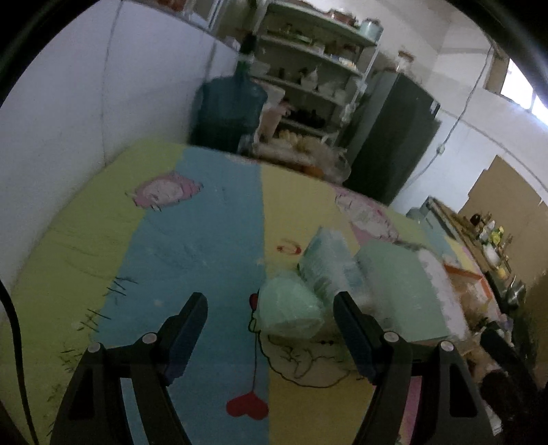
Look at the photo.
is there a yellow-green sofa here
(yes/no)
no

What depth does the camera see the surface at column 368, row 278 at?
5.5 in

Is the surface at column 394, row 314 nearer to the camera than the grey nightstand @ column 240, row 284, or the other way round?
I can't find the grey nightstand in this picture.

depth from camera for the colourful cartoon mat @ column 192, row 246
7.2 in

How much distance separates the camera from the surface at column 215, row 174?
10.9 in

